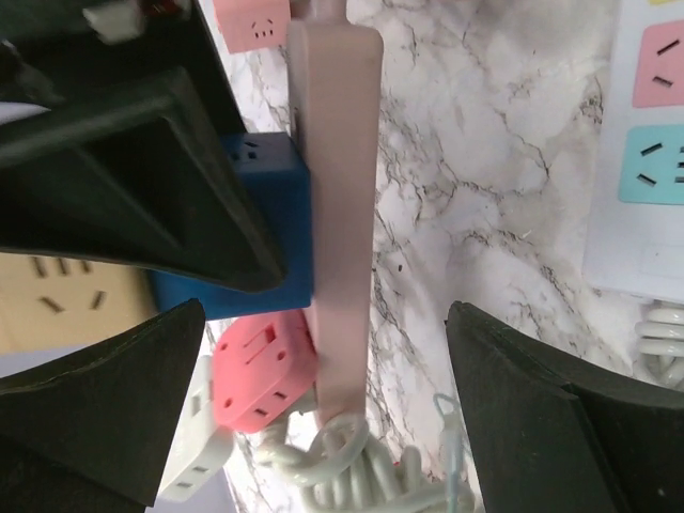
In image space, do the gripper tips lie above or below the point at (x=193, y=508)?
above

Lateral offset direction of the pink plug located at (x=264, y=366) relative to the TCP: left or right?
left

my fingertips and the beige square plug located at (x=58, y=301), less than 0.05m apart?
no

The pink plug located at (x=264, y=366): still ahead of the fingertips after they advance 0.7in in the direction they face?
no

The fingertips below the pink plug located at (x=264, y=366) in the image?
no

